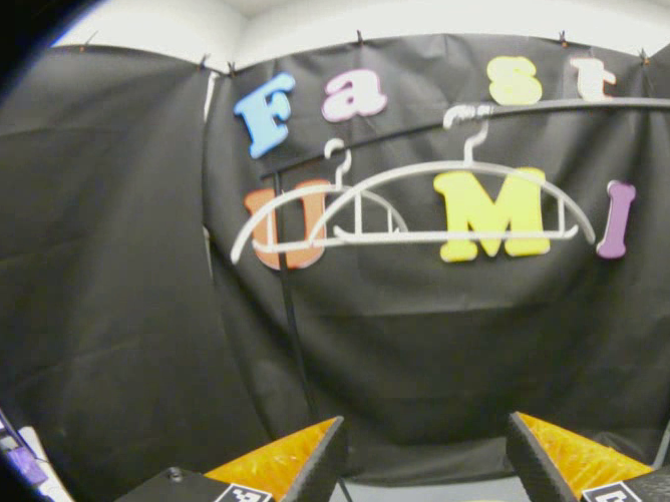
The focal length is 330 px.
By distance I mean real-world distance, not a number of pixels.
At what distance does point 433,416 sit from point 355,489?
21.46 inches

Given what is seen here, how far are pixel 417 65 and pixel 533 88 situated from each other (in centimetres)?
36.3

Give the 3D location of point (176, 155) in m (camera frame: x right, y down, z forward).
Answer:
(-0.559, -0.364, 0.949)

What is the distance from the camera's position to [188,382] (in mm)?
872

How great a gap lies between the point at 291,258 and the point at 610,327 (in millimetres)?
997

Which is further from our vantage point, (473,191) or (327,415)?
(327,415)

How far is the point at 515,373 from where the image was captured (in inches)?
29.88

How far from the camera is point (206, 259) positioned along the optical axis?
103.9cm

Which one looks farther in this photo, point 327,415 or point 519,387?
point 327,415

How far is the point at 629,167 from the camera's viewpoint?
61.4 cm

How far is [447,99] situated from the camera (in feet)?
2.653

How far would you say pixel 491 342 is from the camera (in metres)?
0.777

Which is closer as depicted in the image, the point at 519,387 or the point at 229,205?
the point at 519,387

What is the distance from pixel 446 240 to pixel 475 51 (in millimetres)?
706

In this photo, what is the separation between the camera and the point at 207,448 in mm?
826

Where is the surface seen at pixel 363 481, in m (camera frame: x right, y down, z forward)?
(0.031, 1.003, 0.950)

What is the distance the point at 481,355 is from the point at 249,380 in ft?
2.699

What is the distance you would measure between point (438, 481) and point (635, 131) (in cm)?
155.2

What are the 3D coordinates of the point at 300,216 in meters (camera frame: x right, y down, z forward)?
(-0.108, -0.117, 0.970)

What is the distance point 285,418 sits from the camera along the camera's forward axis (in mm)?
1045

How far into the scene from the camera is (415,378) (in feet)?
2.796
